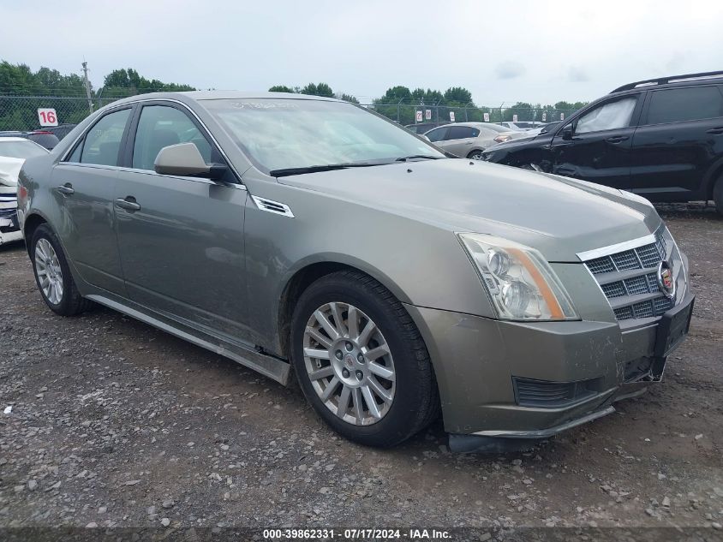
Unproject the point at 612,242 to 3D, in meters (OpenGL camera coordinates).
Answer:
(1.04, 0.12, -2.64)

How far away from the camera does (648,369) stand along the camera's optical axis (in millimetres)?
2651

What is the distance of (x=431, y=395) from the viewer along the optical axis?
2590 millimetres

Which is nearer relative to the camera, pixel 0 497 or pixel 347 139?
pixel 0 497

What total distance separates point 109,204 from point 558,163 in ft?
21.3

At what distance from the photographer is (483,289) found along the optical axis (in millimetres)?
2373

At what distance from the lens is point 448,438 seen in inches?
113

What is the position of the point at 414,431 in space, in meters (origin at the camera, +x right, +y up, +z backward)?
(0.22, -0.68, -2.66)

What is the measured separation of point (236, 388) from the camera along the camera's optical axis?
3.56 meters

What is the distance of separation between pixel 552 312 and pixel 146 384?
2399 millimetres

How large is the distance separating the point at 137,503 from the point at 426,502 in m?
1.14

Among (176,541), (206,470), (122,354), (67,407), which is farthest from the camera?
(122,354)

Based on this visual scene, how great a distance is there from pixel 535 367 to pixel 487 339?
0.20 meters

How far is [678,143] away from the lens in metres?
7.73

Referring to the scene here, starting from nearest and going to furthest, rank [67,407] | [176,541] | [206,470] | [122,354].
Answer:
[176,541] < [206,470] < [67,407] < [122,354]

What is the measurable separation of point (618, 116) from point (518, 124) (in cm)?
2048

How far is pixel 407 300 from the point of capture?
251 cm

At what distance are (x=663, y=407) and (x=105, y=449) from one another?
8.78ft

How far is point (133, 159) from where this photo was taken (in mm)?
3997

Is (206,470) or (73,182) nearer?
(206,470)

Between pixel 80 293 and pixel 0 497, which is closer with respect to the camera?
pixel 0 497

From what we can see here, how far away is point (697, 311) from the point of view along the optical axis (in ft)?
14.6

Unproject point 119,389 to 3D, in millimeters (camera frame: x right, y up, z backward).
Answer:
(-1378, -673, -3608)
